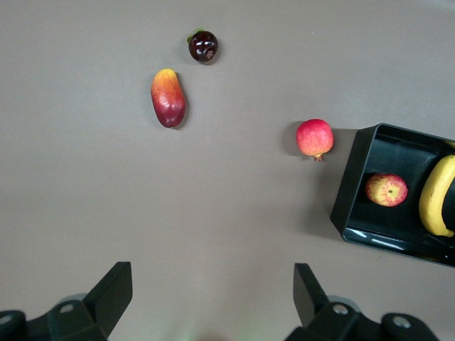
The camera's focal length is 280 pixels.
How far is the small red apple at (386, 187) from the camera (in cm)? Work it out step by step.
Real size ≈ 6.8 cm
Opposite edges: (386, 173), (386, 206)
Size in pixels = 206 - 173 = 33 px
Depth = focal length × real size / size in pixels = 280 × 6.8 / 33 = 57.7 cm
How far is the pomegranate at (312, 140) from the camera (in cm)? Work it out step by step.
Real size ≈ 7.7 cm
Opposite edges: (305, 154), (324, 120)
Size in pixels = √((324 - 305)² + (154 - 120)²) = 39 px
Depth = focal length × real size / size in pixels = 280 × 7.7 / 39 = 55.3 cm
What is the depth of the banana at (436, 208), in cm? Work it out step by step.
Real size ≈ 15.9 cm
Opposite edges: (436, 234), (437, 163)
Size in pixels = √((437 - 436)² + (234 - 163)²) = 71 px
Depth = focal length × real size / size in pixels = 280 × 15.9 / 71 = 62.7 cm
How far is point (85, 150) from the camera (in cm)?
63.9
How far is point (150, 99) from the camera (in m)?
0.62
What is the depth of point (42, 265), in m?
0.69
